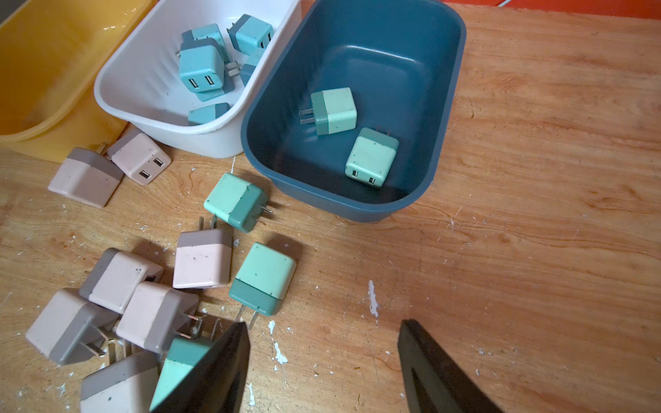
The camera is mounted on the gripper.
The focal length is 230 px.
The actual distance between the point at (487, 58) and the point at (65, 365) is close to 22 in.
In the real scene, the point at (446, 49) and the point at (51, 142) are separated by 17 in, point to point.
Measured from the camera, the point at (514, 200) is 9 in away.
